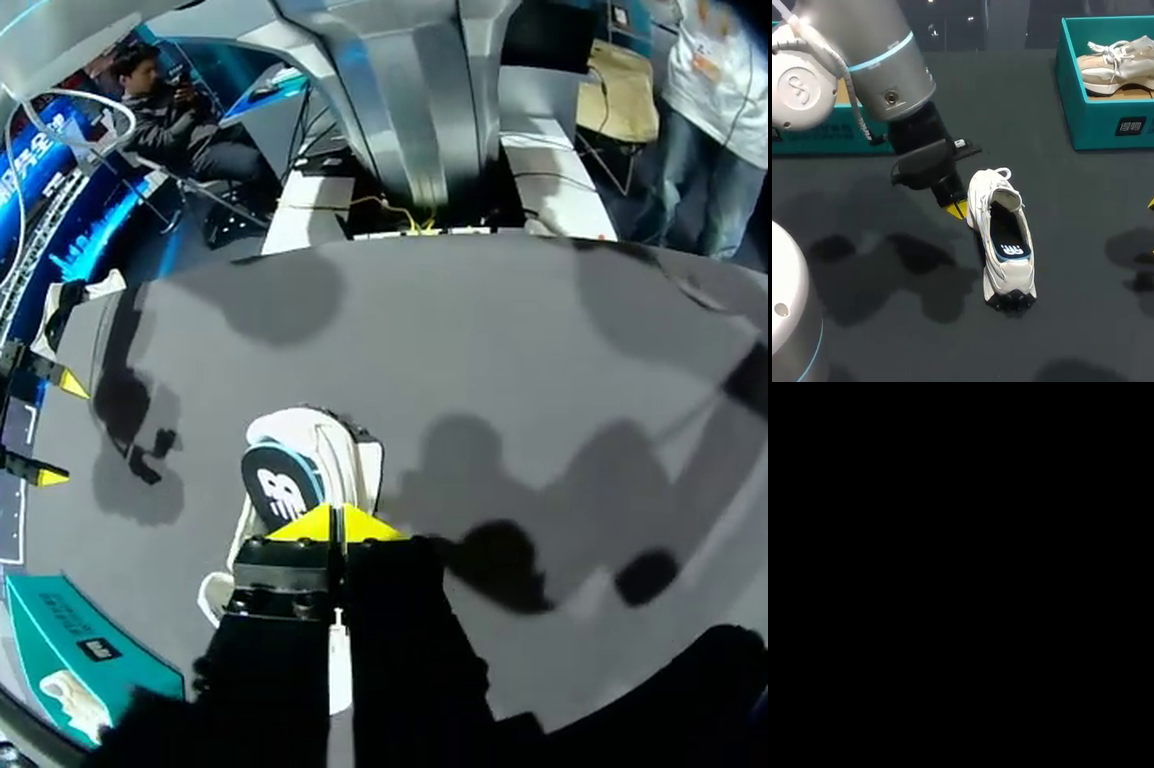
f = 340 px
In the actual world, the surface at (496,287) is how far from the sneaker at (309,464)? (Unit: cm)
I'd say 26.2 cm.
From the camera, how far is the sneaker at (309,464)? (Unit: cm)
About 21.6 cm from the camera.
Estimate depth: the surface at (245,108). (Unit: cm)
The camera is 73.1 cm from the surface at (245,108).
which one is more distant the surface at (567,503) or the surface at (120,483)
The surface at (120,483) sits farther back.
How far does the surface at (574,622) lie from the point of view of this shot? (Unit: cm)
Approximately 21.7 cm.
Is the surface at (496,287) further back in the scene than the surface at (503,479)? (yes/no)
yes
